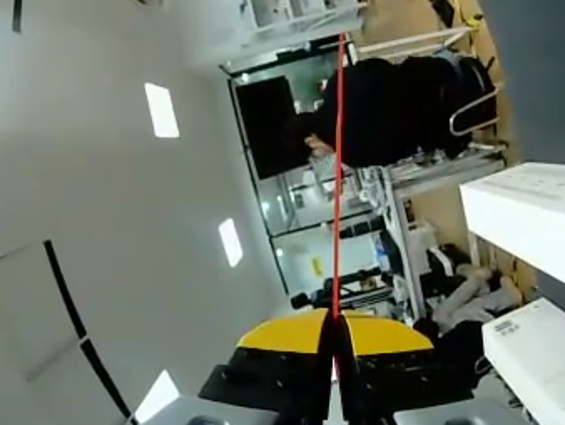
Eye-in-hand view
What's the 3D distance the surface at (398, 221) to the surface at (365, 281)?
About 1.78 m.
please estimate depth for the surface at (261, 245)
About 6.16 m.
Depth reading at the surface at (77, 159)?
About 2.15 m.
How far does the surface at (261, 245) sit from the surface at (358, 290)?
About 3.06 m.
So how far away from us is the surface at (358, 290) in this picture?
About 3.30 m.
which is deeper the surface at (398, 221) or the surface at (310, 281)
The surface at (310, 281).
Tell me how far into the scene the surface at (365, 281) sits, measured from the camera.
About 3.49 m.
